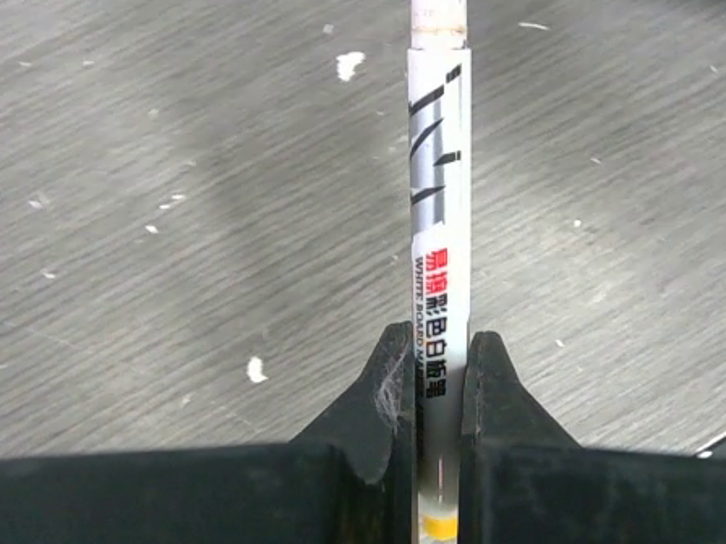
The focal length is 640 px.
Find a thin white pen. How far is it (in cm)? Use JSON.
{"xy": [438, 54], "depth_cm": 9.5}
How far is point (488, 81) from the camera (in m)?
0.217
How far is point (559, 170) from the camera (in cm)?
22.6
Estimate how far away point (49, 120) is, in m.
0.192
